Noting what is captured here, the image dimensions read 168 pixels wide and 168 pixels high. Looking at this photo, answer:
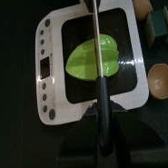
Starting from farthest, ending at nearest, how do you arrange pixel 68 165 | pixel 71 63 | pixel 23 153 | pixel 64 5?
1. pixel 64 5
2. pixel 23 153
3. pixel 71 63
4. pixel 68 165

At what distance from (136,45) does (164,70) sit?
0.179 ft

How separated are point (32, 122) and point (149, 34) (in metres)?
0.239

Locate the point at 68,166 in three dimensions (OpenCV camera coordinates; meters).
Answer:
(-0.008, 0.031, 0.071)

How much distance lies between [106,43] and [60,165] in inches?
5.89

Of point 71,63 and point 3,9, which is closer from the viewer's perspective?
point 71,63

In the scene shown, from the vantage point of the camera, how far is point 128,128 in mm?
87

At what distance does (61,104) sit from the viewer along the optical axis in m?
0.229

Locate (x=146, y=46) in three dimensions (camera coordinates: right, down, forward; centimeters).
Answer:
(11.6, -5.2, 25.5)

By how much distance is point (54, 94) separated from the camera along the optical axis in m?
0.237

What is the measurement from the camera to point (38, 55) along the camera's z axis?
10.55 inches

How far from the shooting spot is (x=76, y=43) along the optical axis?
0.249 meters

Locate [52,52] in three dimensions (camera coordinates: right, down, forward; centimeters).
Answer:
(-5.4, -4.1, 25.5)

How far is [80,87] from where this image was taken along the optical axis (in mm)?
229

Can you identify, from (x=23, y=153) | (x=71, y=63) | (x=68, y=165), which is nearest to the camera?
(x=68, y=165)

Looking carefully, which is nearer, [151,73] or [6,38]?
[151,73]

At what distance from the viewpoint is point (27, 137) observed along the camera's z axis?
26.1 cm

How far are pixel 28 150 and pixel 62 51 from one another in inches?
5.60

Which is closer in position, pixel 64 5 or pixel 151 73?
pixel 151 73

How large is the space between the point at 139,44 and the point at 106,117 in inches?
5.89

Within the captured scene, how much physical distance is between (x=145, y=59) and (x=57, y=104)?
16.5cm

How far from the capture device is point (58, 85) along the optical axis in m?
0.237

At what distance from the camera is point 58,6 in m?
0.315
